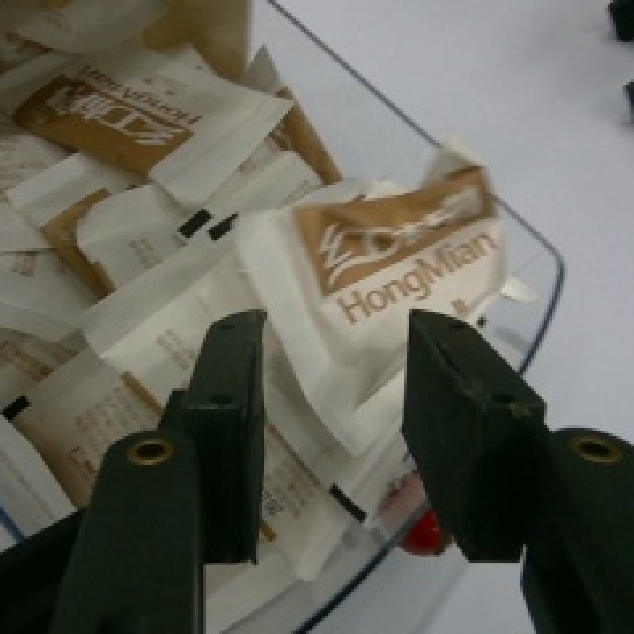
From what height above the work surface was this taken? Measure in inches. 6.2
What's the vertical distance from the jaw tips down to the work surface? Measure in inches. 2.5
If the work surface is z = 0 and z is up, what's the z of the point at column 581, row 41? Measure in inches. 0.0
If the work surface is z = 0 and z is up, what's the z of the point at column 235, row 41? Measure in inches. 2.6
